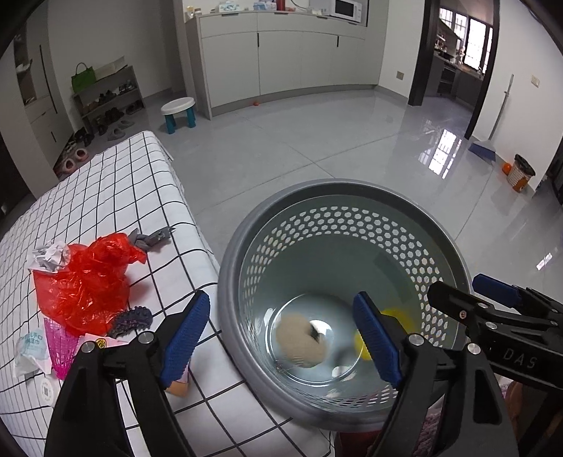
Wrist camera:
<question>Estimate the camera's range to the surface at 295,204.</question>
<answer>It's roughly 25.3 centimeters from the lens.</answer>
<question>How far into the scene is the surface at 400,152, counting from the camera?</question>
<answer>Approximately 120.2 centimeters.</answer>
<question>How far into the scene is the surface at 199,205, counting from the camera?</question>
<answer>The camera is 91.3 centimeters from the surface at 199,205.</answer>
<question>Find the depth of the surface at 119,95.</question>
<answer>Maybe 168.1 centimeters.</answer>
